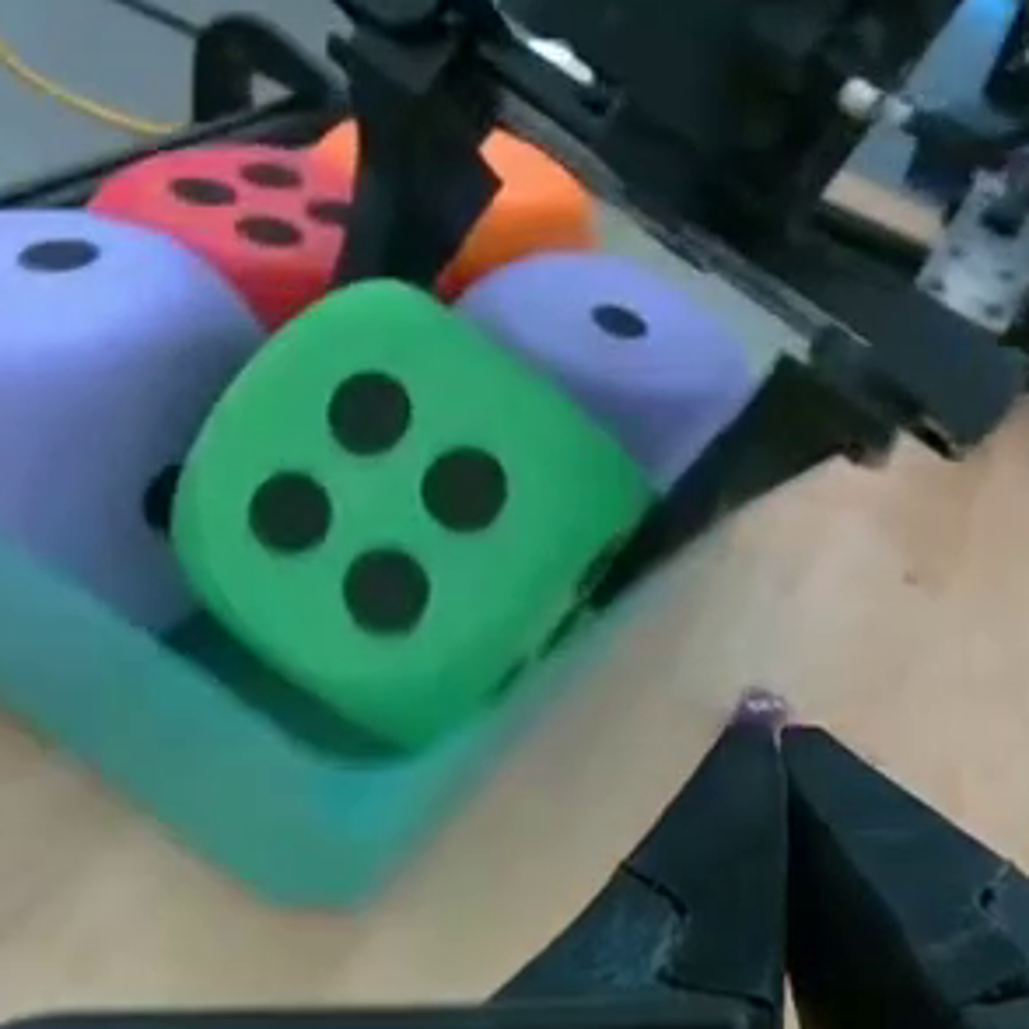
1. If the arm slides the red die at 246,201 to the right in the image, does that move it away from or toward the purple die at 19,344?
Away from.
2. Which of the two gets the larger horizontal pixel coordinate, the purple die at 19,344 or the green die at 407,502?
The green die.
3. Would light from a torch held at the red die at 246,201 have to travel right or left across the picture to reach the green die at 407,502?
Right.
4. Could the gripper sweep through the whole left half of the photo and hit the part of the translucent green tray at 306,813?
Yes.
5. Swinging the camera left or right: which one points it more away from the translucent green tray at 306,813?
Right.
